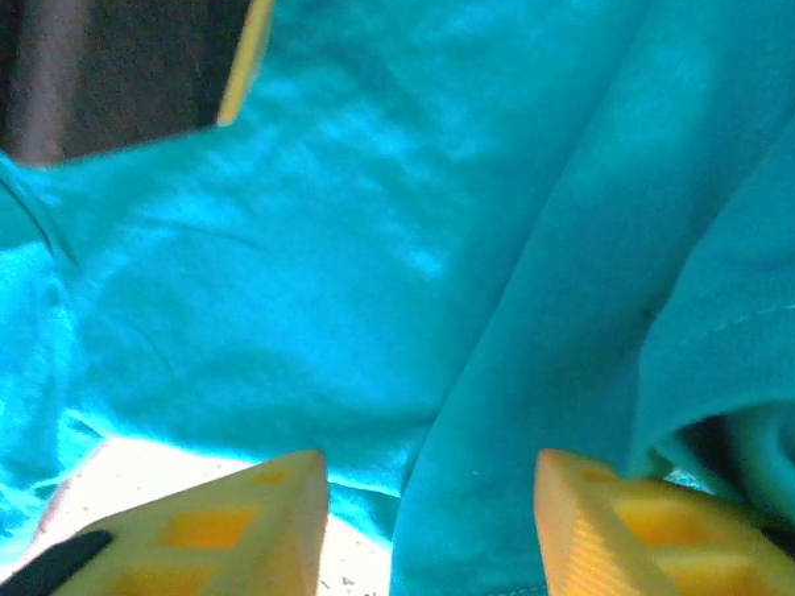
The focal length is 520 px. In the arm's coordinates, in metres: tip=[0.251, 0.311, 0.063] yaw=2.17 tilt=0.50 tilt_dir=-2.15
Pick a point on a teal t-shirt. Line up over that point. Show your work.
Teal t-shirt: pixel (514, 212)
Where the gripper would land: (464, 417)
Error right in the image ~ 0.014 m
Error up in the image ~ 0.054 m
Image right, in the arm's axes = (cos(yaw), sin(yaw)) = (cos(2.17), sin(2.17)) = (-0.564, 0.826)
Image up, in the arm's axes = (-sin(yaw), cos(yaw)) = (-0.826, -0.564)
Move = error right * image right + error up * image up = 0.014 * (-0.564, 0.826) + 0.054 * (-0.826, -0.564) = (-0.052, -0.019) m
New position = tip + move = (0.251, 0.311) + (-0.052, -0.019) = (0.199, 0.292) m
Length of the move = sqrt((-0.052)**2 + (-0.019)**2) = 0.055 m
Lined up already (within 0.02 m)? 0.055 >= 0.02, so no
